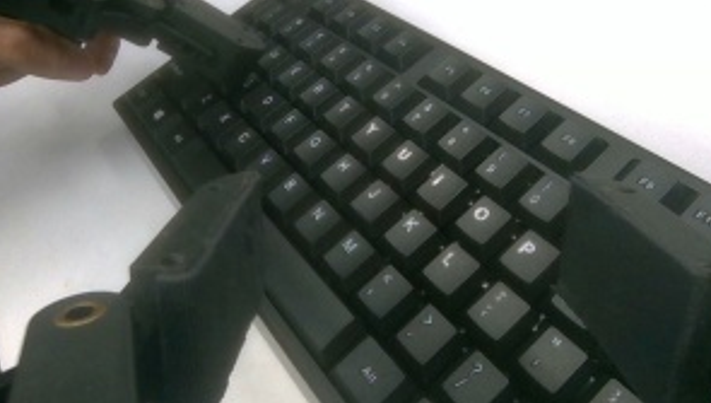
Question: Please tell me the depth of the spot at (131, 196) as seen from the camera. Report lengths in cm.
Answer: 24.8cm.

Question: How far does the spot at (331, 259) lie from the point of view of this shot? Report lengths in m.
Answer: 0.176m.

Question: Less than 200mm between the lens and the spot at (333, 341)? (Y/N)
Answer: Y.

